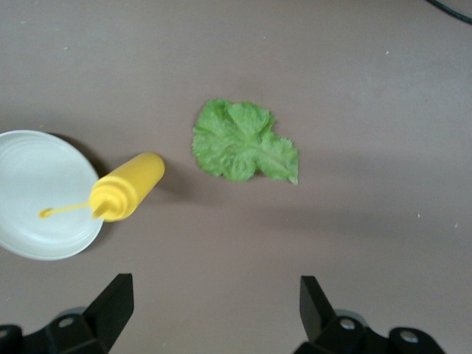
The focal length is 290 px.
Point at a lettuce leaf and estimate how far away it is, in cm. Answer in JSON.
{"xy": [243, 144], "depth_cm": 39.8}
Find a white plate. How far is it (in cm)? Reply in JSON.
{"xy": [30, 221], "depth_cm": 44.1}
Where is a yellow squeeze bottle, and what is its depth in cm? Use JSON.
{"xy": [125, 186], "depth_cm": 28.7}
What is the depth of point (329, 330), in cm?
10.1
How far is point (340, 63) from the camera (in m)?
0.385
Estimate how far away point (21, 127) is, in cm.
40.9
